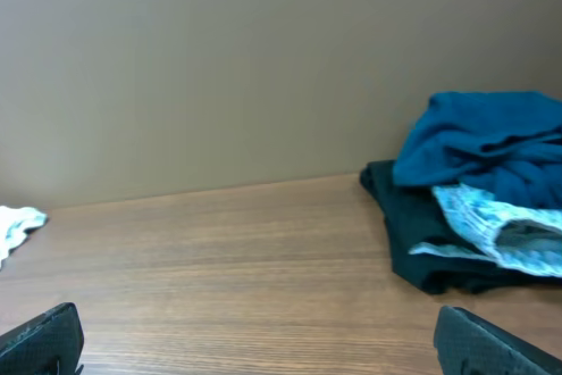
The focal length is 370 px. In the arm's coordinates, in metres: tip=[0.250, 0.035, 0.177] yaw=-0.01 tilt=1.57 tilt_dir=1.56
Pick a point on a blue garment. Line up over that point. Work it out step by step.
Blue garment: pixel (538, 149)
Spot straight below the gripper: below the image
Error right in the image: about 0.222 m
Error up in the image: about 0.232 m
Image right, in the arm's axes = (cos(yaw), sin(yaw)) = (cos(-0.01), sin(-0.01)) = (1.000, -0.010)
Image up, in the arm's axes = (-sin(yaw), cos(yaw)) = (0.010, 1.000)
Move = error right * image right + error up * image up = 0.222 * (1.000, -0.010) + 0.232 * (0.010, 1.000) = (0.224, 0.230) m
Target = tip + move = (0.250, 0.035) + (0.224, 0.230) = (0.474, 0.265) m
Length of the move = sqrt(0.224^2 + 0.230^2) = 0.321 m
Lined up already (within 0.02 m)? 0.321 >= 0.02, so no
